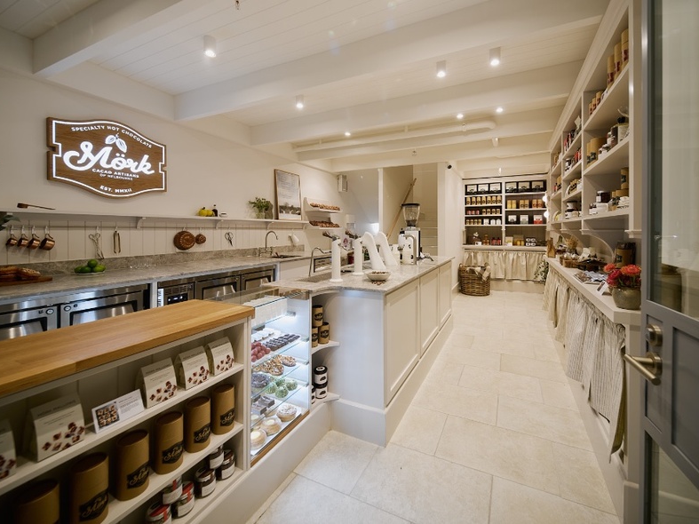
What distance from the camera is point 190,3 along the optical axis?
182 cm

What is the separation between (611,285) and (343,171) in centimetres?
602

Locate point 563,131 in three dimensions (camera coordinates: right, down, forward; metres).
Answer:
(2.67, -1.61, 3.51)

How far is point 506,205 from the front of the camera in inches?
268

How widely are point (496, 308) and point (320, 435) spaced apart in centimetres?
436

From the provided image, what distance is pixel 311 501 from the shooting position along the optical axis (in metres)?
1.55

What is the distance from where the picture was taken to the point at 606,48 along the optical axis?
1882mm

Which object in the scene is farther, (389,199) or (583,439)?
(389,199)

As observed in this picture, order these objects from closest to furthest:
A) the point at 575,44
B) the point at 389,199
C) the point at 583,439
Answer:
the point at 583,439
the point at 575,44
the point at 389,199

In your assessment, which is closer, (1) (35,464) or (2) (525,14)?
(1) (35,464)

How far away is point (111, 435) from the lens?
3.13 ft

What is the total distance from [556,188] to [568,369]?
328 cm

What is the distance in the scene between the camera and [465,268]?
650 centimetres

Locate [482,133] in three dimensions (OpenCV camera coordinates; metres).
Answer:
(1.97, -1.88, 4.22)

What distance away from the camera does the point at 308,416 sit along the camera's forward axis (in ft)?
6.31

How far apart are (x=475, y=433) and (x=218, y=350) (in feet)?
5.91

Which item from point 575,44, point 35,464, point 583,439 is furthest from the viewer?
point 575,44

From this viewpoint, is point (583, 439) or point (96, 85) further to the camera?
point (96, 85)

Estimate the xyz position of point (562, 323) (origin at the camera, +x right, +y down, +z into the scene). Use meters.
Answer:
(2.31, 0.67, 3.05)

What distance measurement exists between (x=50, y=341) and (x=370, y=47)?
273 centimetres

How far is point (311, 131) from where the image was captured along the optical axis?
14.0 feet

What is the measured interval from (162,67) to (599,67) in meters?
3.89

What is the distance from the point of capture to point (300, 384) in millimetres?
2010
